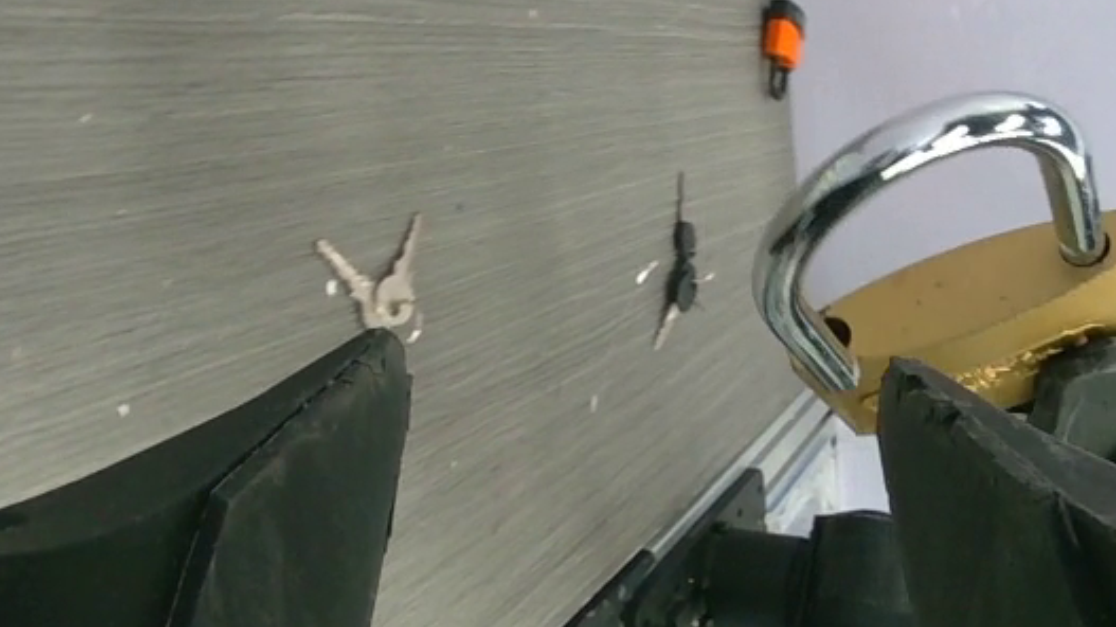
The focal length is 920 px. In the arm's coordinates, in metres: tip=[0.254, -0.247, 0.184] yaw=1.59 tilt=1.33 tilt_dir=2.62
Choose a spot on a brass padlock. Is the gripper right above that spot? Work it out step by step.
Brass padlock: at (1002, 301)
Going straight down, the gripper lands at: (23, 365)
Gap right in the picture ≈ 0.042 m
Gap up in the picture ≈ 0.011 m
Picture right, in the arm's axes = (cos(yaw), sin(yaw)) = (cos(1.59), sin(1.59)) = (-0.019, 1.000)
Picture up, in the arm's axes = (-sin(yaw), cos(yaw)) = (-1.000, -0.019)
Move = gap right × picture right + gap up × picture up = 0.042 × (-0.019, 1.000) + 0.011 × (-1.000, -0.019) = (-0.012, 0.042) m
Goal = tip + move = (0.254, -0.247) + (-0.012, 0.042) = (0.242, -0.205) m
Distance to move = √((-0.012)² + 0.042²) = 0.044 m
Lined up (within 0.02 m)? 0.044 ≥ 0.02, so no
